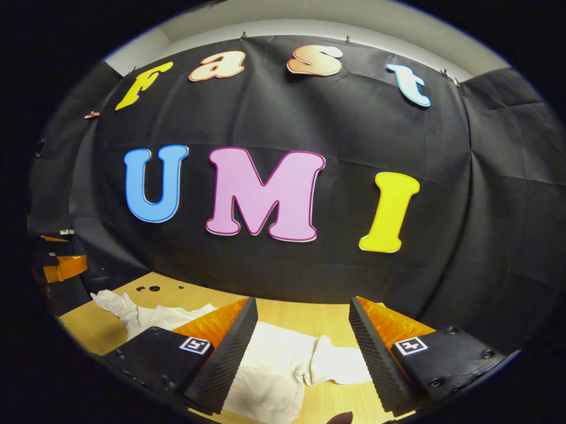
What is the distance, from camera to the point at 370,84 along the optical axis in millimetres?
459

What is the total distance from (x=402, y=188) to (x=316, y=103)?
0.422 meters

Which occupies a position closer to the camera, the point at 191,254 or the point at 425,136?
the point at 425,136

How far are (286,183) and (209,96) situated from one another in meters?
0.457

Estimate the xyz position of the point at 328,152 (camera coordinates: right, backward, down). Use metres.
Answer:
(0.135, -0.534, -0.206)

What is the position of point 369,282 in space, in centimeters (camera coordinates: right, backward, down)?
(33.0, -62.7, 30.8)

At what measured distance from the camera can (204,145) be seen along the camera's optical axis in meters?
0.552

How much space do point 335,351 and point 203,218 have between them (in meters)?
0.629

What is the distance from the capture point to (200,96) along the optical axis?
1.669ft

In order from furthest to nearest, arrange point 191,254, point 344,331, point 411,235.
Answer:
point 191,254 > point 411,235 > point 344,331

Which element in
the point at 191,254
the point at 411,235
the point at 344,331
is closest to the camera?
the point at 344,331

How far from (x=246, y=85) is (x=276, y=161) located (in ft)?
1.107

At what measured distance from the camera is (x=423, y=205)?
20.98 inches

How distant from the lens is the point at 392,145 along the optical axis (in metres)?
0.505

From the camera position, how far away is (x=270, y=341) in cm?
41.7

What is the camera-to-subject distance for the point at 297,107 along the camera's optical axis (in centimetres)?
51.4

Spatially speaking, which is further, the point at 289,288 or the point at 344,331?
the point at 289,288

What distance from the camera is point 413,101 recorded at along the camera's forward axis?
45.0 cm

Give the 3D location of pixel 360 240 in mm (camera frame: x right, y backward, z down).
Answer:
(255, -582, 107)

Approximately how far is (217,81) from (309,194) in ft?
1.896

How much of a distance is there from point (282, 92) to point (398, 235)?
67.5cm

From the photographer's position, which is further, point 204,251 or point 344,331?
point 204,251

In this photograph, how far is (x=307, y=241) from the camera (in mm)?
598
